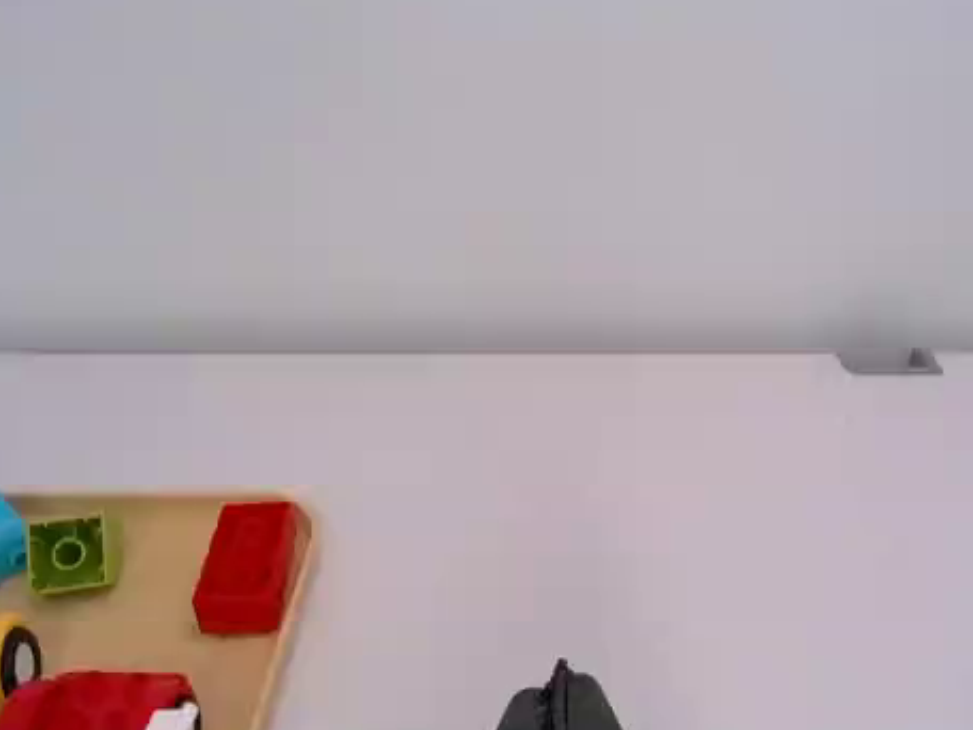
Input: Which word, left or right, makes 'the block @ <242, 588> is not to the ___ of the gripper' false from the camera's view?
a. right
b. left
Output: b.
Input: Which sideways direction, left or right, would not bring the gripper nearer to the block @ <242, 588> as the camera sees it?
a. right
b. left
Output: a.
